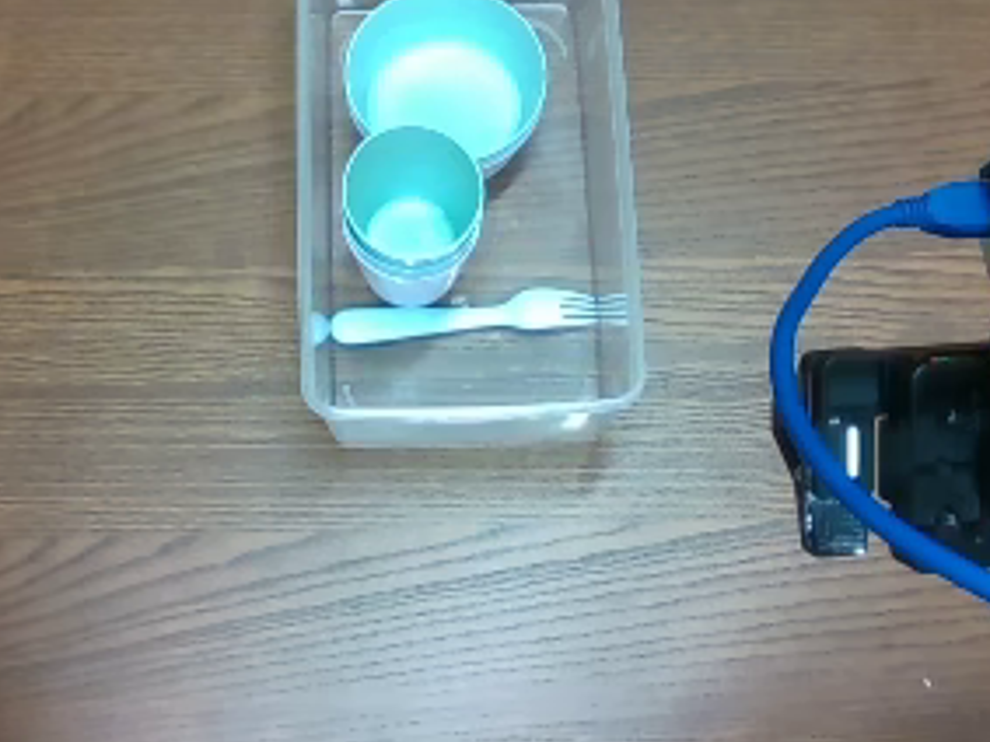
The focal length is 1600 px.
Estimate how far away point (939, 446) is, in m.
0.485
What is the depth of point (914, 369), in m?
0.487
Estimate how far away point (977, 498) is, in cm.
48.9
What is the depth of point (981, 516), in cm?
49.0
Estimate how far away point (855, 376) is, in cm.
49.9
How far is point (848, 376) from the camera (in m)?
0.499
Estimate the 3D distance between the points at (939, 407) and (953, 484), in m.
0.024
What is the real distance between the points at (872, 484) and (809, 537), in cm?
2.6
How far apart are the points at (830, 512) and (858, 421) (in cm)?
3.0
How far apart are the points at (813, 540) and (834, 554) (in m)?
0.009
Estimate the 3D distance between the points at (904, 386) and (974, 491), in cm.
4.1
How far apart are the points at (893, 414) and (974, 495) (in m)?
0.035
